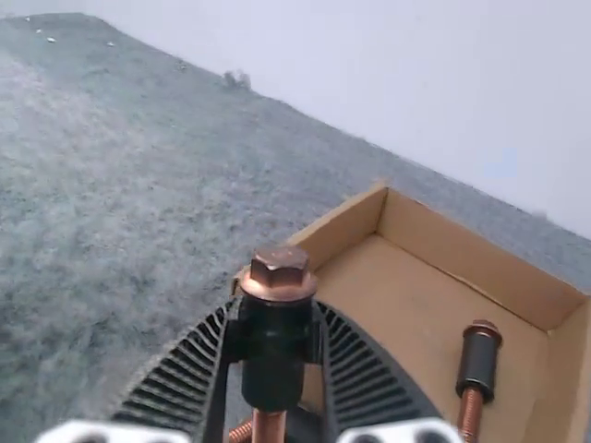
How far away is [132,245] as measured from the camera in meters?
0.26

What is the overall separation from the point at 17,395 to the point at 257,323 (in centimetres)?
13.6

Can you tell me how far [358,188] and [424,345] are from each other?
162 mm

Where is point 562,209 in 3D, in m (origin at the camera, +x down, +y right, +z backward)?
(-0.012, 0.233, -0.377)

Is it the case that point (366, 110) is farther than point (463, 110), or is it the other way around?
point (366, 110)

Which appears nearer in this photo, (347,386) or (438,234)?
(347,386)

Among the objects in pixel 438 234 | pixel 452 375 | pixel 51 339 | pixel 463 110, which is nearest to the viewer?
pixel 51 339

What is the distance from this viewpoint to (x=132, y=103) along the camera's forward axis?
0.41 m

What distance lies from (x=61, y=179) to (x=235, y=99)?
0.22m

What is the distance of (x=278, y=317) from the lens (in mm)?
109

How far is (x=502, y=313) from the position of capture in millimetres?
273

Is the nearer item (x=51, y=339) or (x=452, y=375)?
(x=51, y=339)

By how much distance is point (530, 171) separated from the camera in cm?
37.8

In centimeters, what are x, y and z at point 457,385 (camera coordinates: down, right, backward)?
(8.5, 7.9, -21.7)

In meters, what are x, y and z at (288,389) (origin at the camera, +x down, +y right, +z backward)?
(0.048, -0.005, -0.118)

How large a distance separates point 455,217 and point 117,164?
11.00 inches

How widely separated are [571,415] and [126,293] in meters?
0.22

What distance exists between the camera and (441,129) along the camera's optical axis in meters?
0.40

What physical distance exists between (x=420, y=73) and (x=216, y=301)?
0.29m

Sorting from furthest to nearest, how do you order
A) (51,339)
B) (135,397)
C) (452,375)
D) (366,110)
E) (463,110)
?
(366,110)
(463,110)
(452,375)
(51,339)
(135,397)

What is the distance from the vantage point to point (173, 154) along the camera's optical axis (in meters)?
0.35

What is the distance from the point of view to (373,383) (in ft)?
0.29

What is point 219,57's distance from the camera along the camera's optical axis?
1.640 ft
